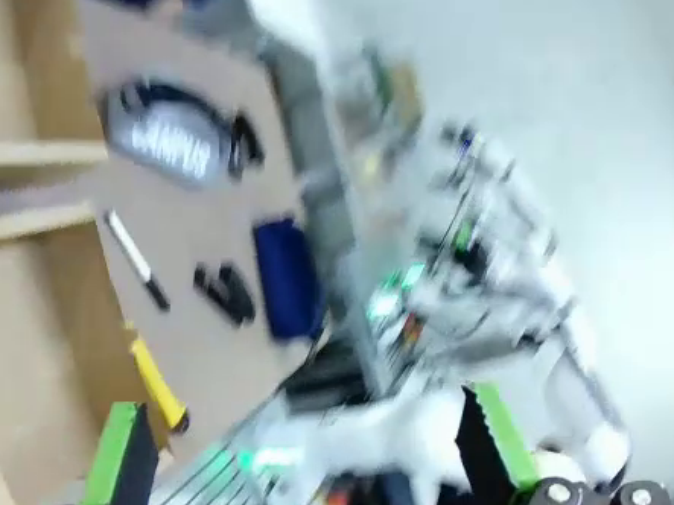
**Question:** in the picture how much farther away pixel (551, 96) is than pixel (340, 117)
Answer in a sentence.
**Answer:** Depth-wise, pixel (551, 96) exceeds pixel (340, 117) by 1.16 metres.

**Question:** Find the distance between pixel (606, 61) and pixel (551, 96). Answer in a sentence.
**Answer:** A string stretched from pixel (606, 61) to pixel (551, 96) would measure 0.45 metres.

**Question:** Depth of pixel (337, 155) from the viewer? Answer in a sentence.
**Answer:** The depth at pixel (337, 155) is 1.89 metres.

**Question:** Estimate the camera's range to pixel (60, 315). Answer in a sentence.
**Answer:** From the lens, pixel (60, 315) is about 0.46 metres away.

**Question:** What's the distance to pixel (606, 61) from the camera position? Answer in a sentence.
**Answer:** Pixel (606, 61) appears at a camera distance of 3.00 metres.

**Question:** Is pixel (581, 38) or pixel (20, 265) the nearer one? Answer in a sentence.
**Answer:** For pixel (581, 38) versus pixel (20, 265), closer to the camera is pixel (20, 265).

